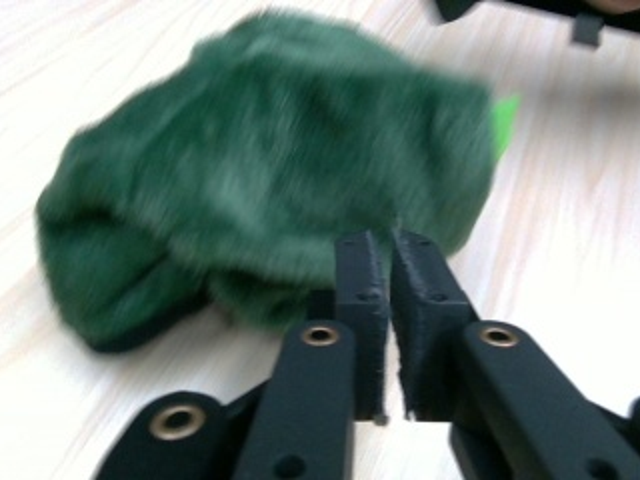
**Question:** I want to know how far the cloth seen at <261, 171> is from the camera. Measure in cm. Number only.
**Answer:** 14.5

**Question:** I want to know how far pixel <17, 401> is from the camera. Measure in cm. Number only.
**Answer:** 15.9

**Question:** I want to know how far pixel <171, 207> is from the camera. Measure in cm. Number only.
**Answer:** 13.9

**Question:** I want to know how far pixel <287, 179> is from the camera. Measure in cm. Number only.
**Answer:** 14.6

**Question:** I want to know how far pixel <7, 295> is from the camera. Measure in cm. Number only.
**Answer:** 18.5

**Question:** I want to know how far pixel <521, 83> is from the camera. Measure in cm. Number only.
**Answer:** 28.8

